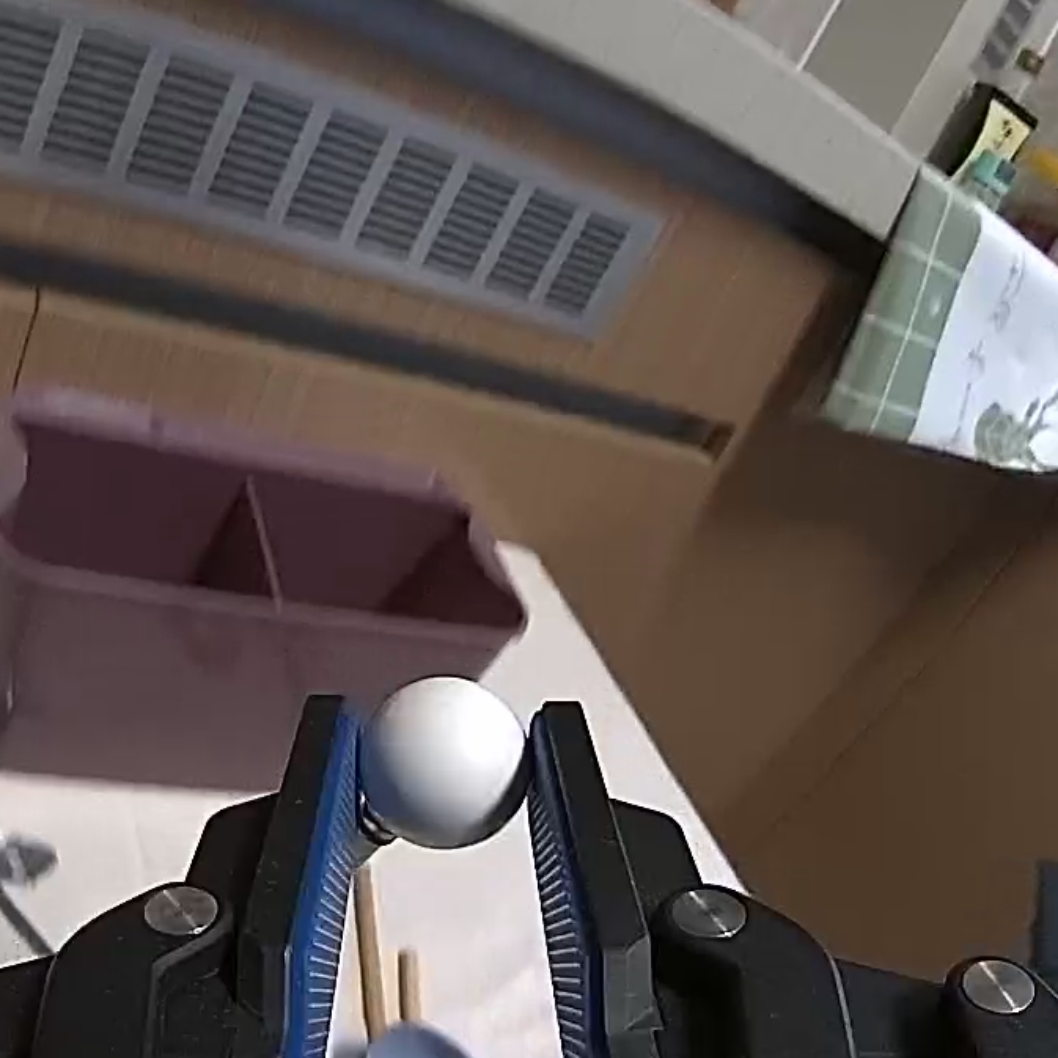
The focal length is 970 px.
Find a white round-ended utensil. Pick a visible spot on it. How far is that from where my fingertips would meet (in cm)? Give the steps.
Where the fingertips would meet: pixel (436, 722), depth ~ 13.1 cm
White round-ended utensil: pixel (444, 758), depth ~ 10.5 cm
Ahead = object depth - fingertip depth = 10.5 - 13.1 = -2.6 cm
Right of the fingertips ~ 0.1 cm
Down from the fingertips ~ -0.2 cm
Distance = sqrt(ahead**2 + right**2 + down**2) = sqrt((-2.6)**2 + 0.1**2 + (-0.2)**2) = 2.6 cm
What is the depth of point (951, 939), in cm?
78.9
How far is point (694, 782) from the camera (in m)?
0.959
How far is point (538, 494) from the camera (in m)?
0.588
